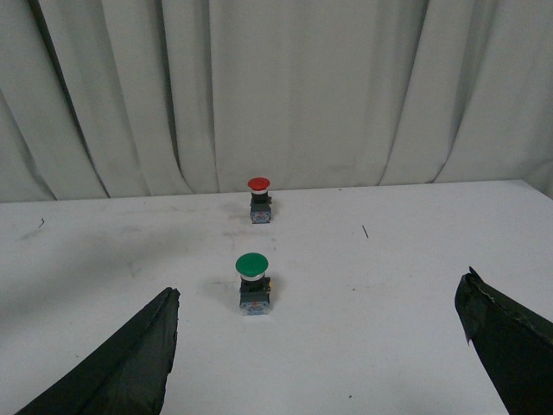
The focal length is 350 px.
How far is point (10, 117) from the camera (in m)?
0.598
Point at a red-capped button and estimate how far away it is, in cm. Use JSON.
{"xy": [257, 183], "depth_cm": 58.3}
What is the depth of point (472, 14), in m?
0.535
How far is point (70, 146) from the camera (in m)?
0.632
